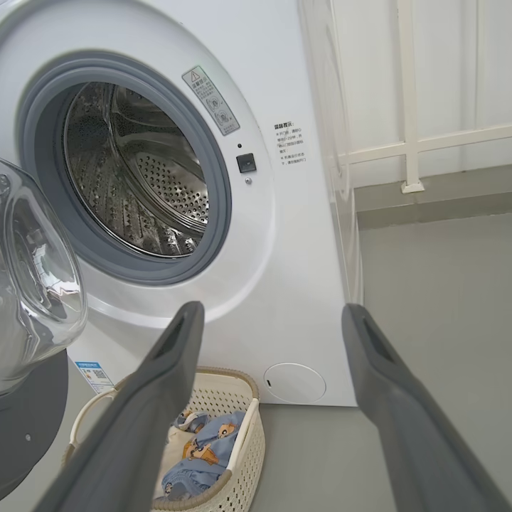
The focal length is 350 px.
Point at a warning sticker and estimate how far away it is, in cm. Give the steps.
Pixel: (197, 80)
Opposite edges: (190, 70), (233, 131)
Span in the image = √((233 − 190)² + (131 − 70)²) = 75 px
Physical span ≈ 7.9 cm
Distance from the camera = focal length × physical span ÷ span in the image = 350 × 7.9 ÷ 75 = 36.9 cm
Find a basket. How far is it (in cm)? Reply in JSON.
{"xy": [225, 393], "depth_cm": 59.6}
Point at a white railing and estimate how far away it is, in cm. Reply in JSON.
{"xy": [412, 146], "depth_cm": 109.8}
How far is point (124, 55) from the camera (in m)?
0.394
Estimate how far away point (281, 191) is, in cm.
41.7
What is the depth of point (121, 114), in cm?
74.3
